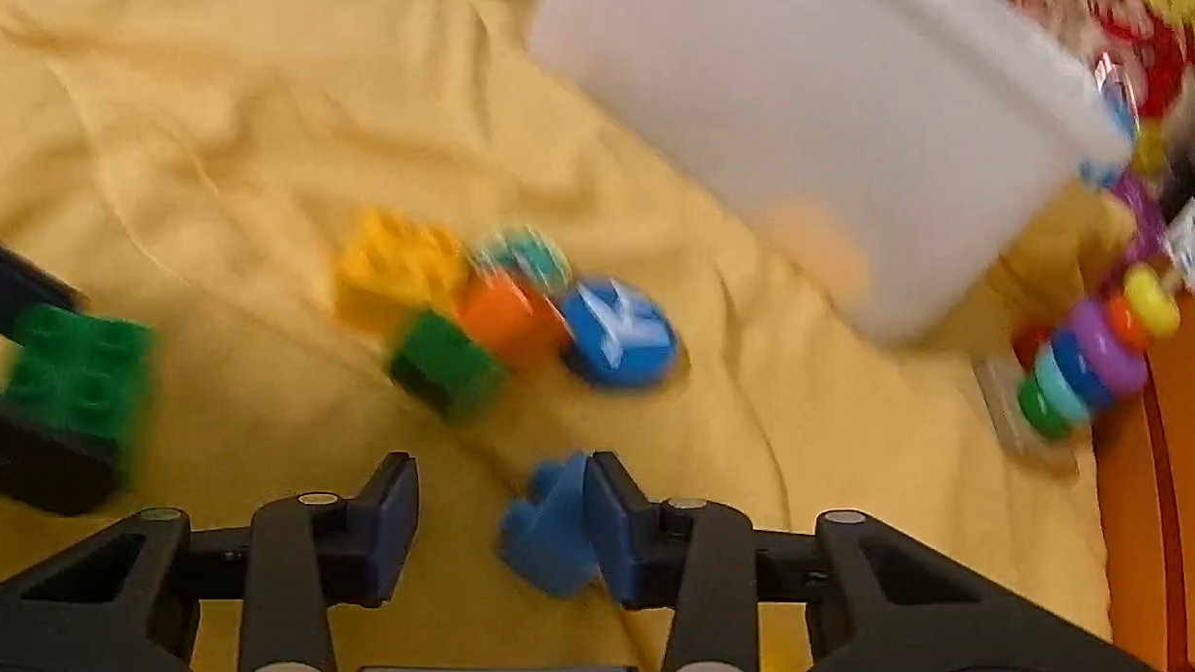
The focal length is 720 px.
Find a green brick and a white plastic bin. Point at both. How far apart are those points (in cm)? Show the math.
Green brick: pixel (434, 361), depth ≈ 16.5 cm
White plastic bin: pixel (772, 29), depth ≈ 25.8 cm
Offset in the image plane ≈ 17.2 cm
Depth offset = 25.8 − 16.5 = 9.3 cm
Total distance = √(offset in the image plane² + depth offset²) = √(17.2² + 9.3²) = 19.6 cm
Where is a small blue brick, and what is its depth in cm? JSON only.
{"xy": [547, 548], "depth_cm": 15.6}
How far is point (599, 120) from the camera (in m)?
0.32
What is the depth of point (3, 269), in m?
0.12
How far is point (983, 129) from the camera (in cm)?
21.3
